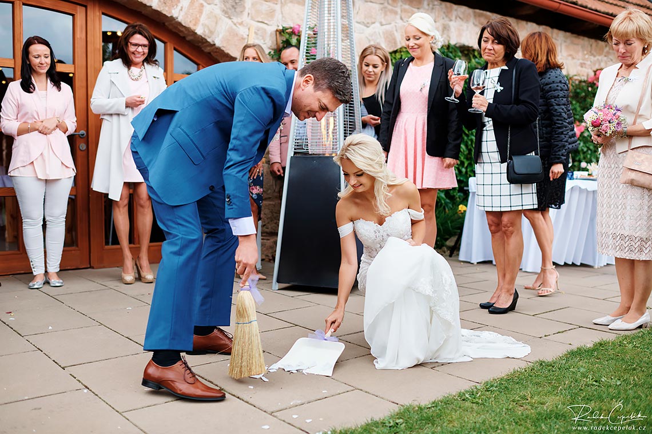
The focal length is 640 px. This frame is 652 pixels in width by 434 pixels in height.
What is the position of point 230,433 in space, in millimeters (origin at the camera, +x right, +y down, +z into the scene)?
(-344, 781, 2314)

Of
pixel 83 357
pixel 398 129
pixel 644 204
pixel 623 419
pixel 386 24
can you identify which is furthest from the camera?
pixel 386 24

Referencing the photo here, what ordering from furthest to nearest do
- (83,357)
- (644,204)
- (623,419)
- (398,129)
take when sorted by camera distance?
1. (398,129)
2. (644,204)
3. (83,357)
4. (623,419)

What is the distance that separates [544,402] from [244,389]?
1242 mm

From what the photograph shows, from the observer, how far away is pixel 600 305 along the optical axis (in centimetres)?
463

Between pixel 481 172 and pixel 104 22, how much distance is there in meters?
3.46

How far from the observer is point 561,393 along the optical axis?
2676mm

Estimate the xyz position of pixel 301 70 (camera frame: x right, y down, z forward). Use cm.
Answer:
(-11, -62, 273)

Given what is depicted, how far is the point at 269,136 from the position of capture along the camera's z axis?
276 centimetres

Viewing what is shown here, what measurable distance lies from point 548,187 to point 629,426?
3.33 metres

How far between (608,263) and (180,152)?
5542mm

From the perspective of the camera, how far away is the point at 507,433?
2277 mm

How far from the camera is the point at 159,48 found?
19.2ft

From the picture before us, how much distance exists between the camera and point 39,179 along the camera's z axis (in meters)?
4.85

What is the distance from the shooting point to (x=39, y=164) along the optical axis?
4828 millimetres

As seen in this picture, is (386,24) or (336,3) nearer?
(336,3)

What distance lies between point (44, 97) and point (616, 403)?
4386 millimetres

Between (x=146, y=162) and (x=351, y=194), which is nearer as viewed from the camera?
(x=146, y=162)

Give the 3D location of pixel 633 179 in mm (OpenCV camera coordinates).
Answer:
(1781, -218, 3705)

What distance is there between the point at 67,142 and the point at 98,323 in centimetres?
183

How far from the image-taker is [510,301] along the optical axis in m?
4.33

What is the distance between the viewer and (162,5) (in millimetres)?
5438

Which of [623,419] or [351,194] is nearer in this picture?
[623,419]
